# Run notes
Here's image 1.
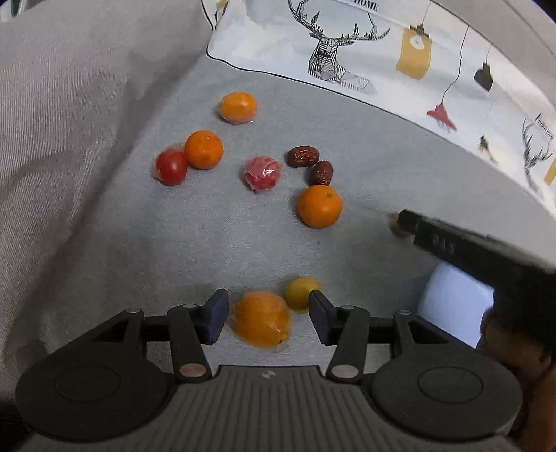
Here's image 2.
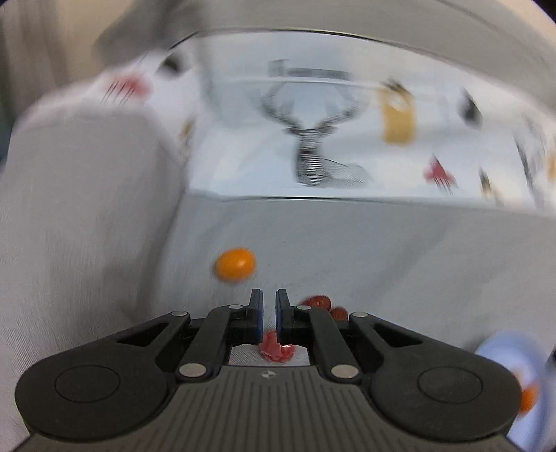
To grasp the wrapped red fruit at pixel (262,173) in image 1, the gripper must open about 3 centimetres.
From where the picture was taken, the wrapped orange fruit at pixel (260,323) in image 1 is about 14 centimetres away.
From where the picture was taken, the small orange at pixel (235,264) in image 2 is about 27 centimetres away.
